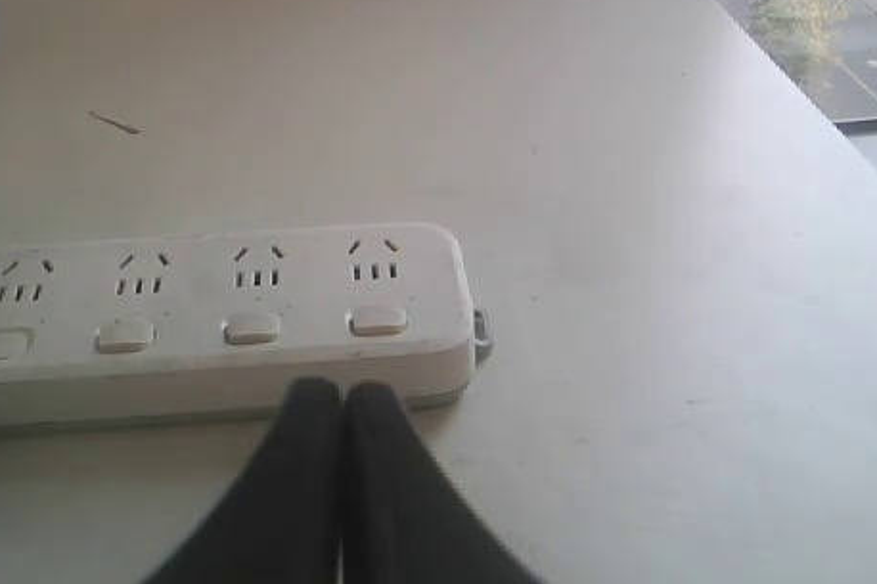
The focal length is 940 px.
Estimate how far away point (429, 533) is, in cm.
8.2
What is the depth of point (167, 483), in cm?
28.1
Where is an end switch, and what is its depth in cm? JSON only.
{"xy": [380, 320], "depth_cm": 28.9}
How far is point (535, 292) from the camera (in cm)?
33.2
